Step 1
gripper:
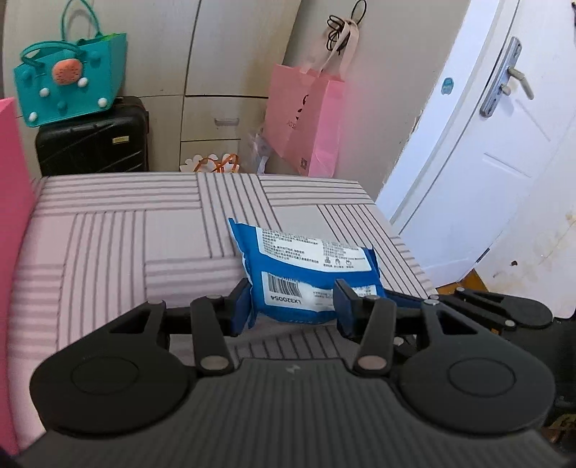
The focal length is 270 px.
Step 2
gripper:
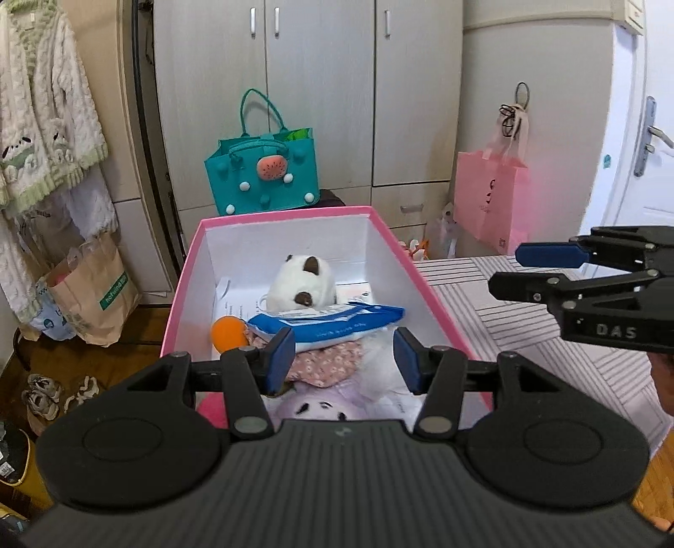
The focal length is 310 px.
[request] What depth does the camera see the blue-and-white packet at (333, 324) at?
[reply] 0.249 m.
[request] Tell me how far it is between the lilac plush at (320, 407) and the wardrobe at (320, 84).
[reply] 0.939 m.
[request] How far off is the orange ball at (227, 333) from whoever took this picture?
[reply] 0.293 m.
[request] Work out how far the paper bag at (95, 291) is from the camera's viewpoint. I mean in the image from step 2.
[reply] 0.825 m.
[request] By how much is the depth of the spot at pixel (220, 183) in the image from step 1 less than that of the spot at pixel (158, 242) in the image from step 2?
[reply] 0.846 m.
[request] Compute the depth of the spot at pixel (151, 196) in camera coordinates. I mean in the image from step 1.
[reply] 0.234 m.
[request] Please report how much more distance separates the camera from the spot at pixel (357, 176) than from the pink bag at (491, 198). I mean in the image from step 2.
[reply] 0.245 m.
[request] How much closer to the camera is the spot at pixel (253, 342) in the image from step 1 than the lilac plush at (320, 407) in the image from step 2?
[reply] 0.060 m.
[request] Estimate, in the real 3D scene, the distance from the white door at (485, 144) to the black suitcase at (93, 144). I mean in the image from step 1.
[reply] 1.031 m.
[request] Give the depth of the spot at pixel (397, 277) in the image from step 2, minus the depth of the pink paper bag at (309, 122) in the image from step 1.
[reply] -0.326 m.
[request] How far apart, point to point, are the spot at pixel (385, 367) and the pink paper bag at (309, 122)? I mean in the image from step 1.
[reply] 0.641 m.
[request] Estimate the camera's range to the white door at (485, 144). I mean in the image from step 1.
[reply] 0.537 m.
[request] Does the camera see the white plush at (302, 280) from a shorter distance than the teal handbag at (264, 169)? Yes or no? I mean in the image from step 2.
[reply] Yes.
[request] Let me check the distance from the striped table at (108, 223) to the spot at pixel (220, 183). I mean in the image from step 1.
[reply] 0.125 m.
